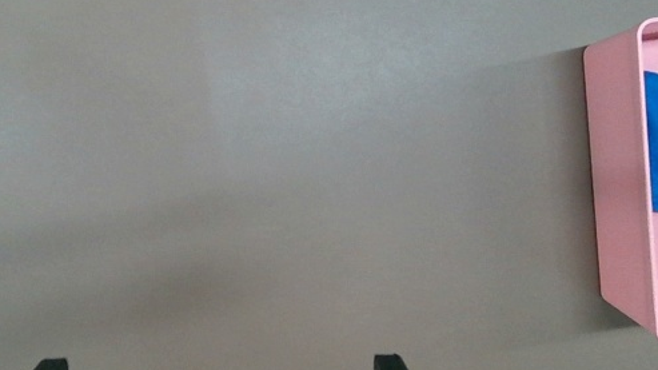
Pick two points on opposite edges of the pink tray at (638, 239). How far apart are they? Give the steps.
True size ≈ 29.7 cm
Edges: (632, 30), (632, 317)
Size in the image = 317 − 30 = 287 px
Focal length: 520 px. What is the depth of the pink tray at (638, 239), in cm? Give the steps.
Depth = focal length × true size / size in the image = 520 × 29.7 / 287 = 53.8 cm
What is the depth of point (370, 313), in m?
0.616
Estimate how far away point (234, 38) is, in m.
0.591
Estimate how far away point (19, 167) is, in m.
0.613
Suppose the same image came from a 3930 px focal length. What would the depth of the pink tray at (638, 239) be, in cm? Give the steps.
Depth = focal length × true size / size in the image = 3930 × 29.7 / 287 = 406.7 cm
